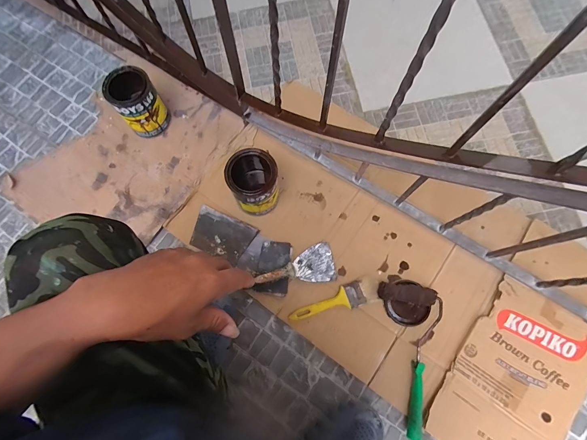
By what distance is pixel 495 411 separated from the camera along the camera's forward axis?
1.997ft

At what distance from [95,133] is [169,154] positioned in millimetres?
220

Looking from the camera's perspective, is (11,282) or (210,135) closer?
(11,282)

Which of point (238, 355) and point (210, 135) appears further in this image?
point (210, 135)

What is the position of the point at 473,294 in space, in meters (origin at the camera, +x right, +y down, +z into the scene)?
(0.389, 0.162, 0.684)

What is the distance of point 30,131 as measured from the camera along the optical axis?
2.689 ft

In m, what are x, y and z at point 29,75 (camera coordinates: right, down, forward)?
(-0.802, -0.438, 0.893)

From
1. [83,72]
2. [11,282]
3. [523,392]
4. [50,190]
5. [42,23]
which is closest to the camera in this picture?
[11,282]

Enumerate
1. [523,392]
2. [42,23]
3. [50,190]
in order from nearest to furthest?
[523,392], [50,190], [42,23]

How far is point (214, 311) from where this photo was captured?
0.291 metres

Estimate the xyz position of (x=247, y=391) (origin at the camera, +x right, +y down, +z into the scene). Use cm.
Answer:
(-9.8, 35.8, 62.6)

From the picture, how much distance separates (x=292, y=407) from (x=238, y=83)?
2.281ft

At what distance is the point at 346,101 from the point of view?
2.751ft

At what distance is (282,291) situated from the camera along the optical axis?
672mm

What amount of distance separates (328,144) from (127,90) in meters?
0.466

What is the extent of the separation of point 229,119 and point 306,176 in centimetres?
25.8

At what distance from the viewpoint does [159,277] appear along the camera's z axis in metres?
0.247

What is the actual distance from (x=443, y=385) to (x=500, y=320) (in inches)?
7.19

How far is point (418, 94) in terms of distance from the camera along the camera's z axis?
0.853 m

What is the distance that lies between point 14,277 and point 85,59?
91.3 centimetres

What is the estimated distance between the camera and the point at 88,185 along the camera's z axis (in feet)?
2.484

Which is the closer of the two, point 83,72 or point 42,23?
point 83,72

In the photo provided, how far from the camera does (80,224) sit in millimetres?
285
